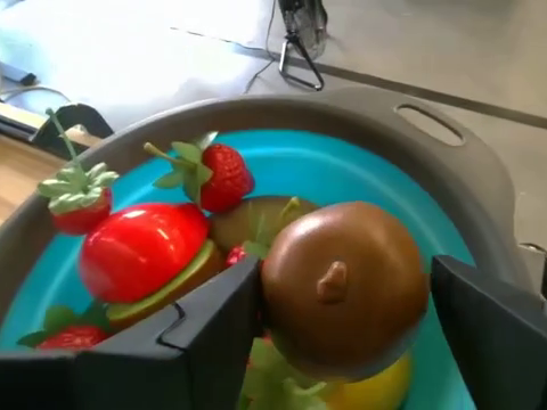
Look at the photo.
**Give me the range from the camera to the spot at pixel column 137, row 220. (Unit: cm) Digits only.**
15.3

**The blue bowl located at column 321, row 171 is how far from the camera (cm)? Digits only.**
18.9

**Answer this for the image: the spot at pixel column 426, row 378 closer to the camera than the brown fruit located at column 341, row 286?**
No

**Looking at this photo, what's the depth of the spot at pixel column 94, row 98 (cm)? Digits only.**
197.4

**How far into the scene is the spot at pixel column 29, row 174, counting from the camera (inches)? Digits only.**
19.1

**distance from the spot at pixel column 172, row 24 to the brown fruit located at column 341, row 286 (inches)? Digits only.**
101.1

